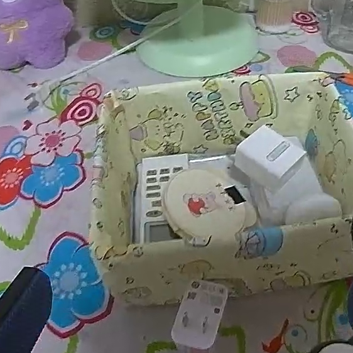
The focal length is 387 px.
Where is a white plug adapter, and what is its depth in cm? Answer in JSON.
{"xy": [202, 312], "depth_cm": 23.5}
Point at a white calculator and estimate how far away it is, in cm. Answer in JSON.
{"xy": [152, 202], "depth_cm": 32.5}
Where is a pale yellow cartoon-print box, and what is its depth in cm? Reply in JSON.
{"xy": [230, 259], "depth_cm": 22.6}
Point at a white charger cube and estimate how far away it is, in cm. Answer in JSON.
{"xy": [270, 157], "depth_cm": 30.2}
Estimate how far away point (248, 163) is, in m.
0.31
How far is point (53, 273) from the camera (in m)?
0.31
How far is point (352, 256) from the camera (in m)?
0.26
